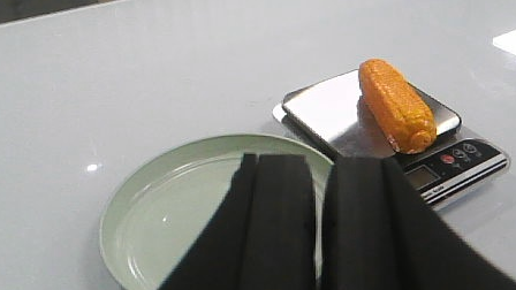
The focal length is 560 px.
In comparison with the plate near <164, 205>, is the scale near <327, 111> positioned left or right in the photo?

Right

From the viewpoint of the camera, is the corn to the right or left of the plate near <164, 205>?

Right

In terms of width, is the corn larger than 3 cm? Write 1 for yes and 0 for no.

1

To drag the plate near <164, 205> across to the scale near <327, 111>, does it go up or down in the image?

Up

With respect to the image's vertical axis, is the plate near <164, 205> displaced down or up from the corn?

Down

